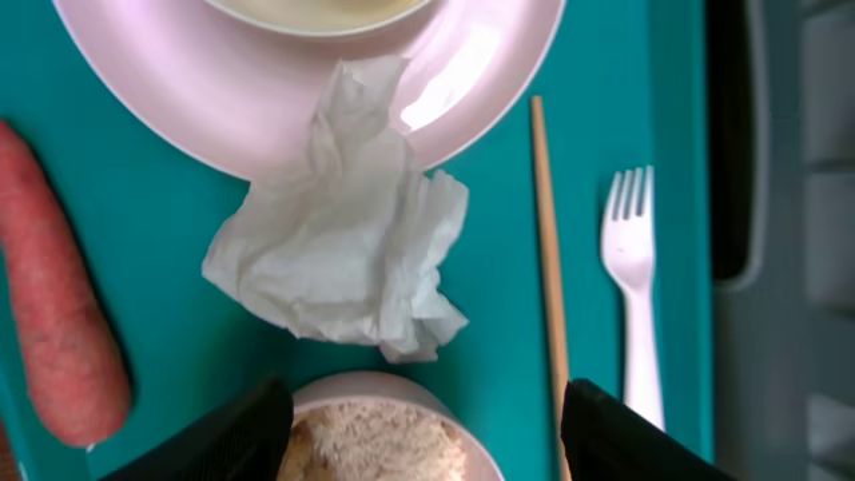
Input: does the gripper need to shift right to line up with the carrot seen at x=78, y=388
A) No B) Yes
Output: A
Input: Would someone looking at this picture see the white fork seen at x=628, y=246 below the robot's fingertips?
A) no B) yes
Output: A
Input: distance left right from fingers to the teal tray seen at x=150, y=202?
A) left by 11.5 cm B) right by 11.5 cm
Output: A
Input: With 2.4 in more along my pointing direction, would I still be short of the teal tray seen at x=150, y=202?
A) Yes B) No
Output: A
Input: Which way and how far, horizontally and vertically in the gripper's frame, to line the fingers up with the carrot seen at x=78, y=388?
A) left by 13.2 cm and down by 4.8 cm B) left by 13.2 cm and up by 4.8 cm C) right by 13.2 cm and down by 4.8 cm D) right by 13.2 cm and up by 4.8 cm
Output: A
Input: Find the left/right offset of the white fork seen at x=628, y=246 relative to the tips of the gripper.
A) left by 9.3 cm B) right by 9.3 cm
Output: B
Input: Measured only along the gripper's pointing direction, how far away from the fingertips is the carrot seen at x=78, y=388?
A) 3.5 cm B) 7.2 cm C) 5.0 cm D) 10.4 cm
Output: C
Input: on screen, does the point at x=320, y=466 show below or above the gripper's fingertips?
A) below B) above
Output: A
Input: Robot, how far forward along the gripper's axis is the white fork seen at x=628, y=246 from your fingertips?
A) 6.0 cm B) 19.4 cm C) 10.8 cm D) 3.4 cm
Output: C
